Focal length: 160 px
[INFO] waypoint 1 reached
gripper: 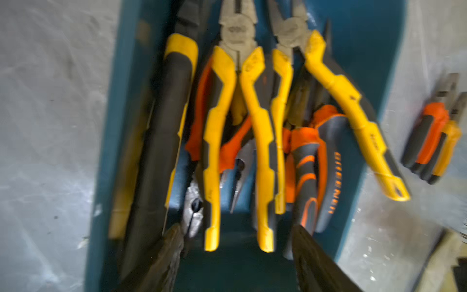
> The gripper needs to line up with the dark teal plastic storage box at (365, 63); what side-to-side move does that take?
It's 10.4 centimetres to the right.
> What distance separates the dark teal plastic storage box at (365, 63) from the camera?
The depth is 13.0 centimetres.
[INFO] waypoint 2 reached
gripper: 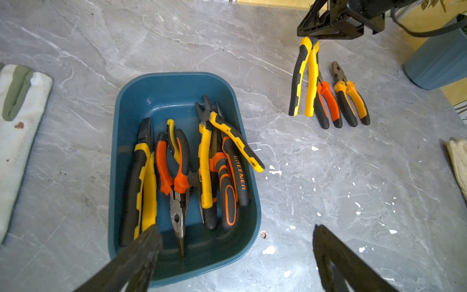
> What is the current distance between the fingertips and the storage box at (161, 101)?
24.8 centimetres in a straight line.
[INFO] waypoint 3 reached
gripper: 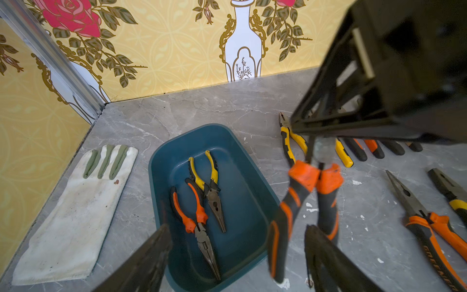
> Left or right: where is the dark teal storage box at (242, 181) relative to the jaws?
Right.
